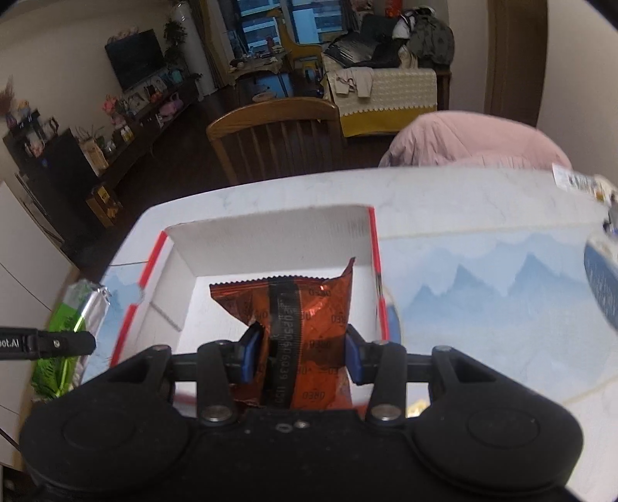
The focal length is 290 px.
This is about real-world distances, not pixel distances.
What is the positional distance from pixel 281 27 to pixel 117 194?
3.39m

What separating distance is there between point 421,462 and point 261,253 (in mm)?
360

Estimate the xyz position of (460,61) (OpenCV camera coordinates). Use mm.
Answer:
(1053, -1350, 1349)

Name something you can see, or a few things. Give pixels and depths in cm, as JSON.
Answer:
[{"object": "brown packet", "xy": [304, 309], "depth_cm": 12.8}]

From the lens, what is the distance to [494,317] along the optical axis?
0.993 ft

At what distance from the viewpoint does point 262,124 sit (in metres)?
0.88

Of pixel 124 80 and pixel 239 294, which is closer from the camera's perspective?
pixel 239 294

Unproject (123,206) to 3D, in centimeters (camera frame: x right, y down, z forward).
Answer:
(-158.4, -50.3, 213.7)

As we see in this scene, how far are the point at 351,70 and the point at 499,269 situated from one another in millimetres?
1632

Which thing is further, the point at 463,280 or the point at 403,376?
the point at 463,280

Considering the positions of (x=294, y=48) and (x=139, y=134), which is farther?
(x=294, y=48)

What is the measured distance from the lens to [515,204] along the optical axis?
16.18 inches

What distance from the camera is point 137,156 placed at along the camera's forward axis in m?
2.46

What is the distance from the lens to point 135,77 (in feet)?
8.45

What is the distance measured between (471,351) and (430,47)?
6.182ft

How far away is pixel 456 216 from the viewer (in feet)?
1.38

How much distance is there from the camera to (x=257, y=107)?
830 millimetres

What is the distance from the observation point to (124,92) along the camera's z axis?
2.47 m
